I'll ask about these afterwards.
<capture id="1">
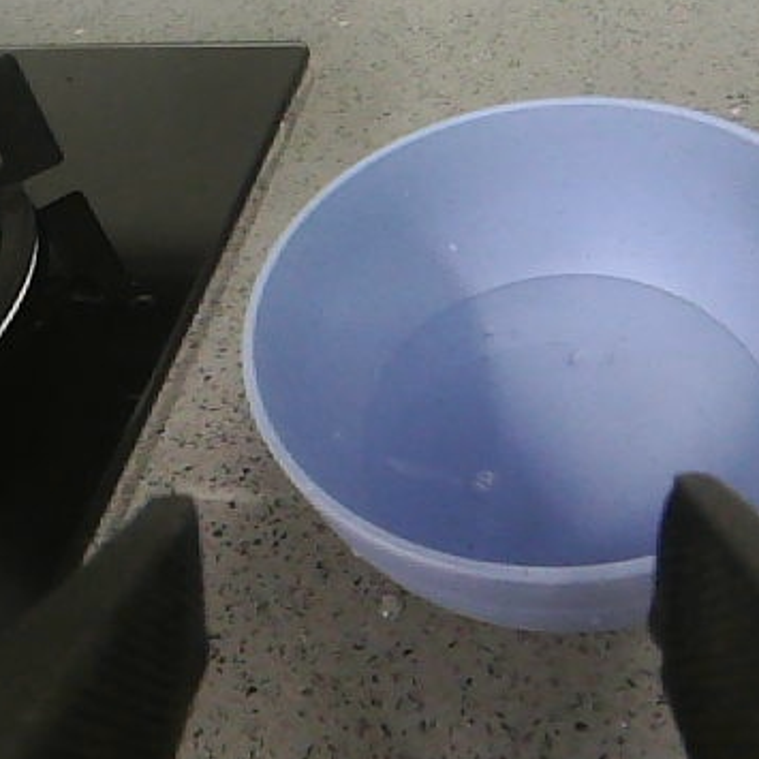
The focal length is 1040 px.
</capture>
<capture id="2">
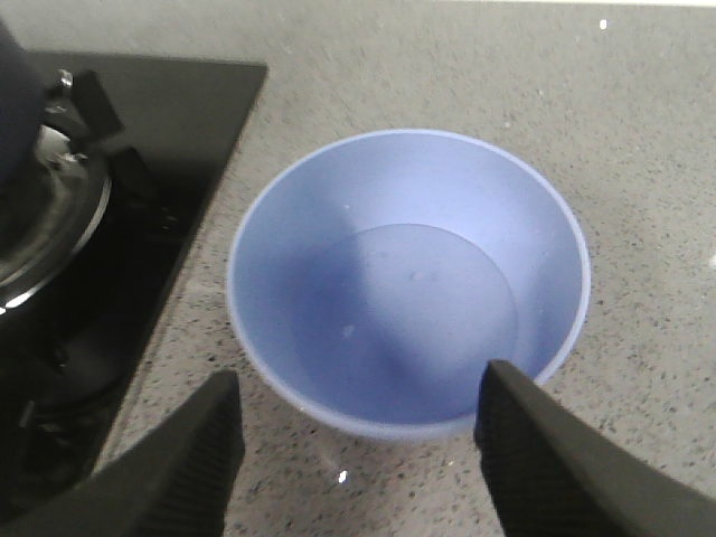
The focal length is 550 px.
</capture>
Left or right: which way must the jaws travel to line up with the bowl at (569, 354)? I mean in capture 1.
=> Right.
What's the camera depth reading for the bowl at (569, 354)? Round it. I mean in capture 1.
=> 12 inches.
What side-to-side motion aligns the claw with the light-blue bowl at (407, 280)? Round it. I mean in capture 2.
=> 1 inch right.
